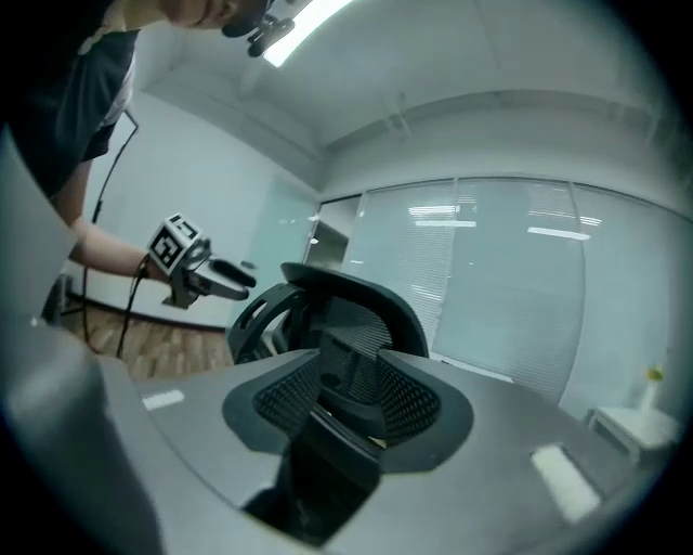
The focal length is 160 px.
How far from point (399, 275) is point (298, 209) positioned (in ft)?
5.861

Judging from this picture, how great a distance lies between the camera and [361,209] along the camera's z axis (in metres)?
1.929

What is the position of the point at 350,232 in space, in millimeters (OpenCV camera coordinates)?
(46, -537, 2106)

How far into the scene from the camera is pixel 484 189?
1.056 m

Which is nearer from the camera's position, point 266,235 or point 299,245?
point 266,235

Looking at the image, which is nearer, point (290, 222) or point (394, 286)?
point (394, 286)

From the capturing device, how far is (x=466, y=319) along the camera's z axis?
3.313 feet

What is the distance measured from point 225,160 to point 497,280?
301.5 cm

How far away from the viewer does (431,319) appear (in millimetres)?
1179

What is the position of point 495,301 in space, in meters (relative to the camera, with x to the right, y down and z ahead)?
(1.033, 0.198, 0.898)

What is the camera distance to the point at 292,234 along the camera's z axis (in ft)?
7.654

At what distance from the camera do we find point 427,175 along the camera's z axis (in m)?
1.436

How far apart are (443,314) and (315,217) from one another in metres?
2.250

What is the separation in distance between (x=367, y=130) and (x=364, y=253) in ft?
6.705

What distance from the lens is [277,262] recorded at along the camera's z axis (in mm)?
2245

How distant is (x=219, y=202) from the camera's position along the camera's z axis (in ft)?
5.221

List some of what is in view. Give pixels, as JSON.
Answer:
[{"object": "chair", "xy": [347, 298]}]

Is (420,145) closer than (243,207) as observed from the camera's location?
Yes
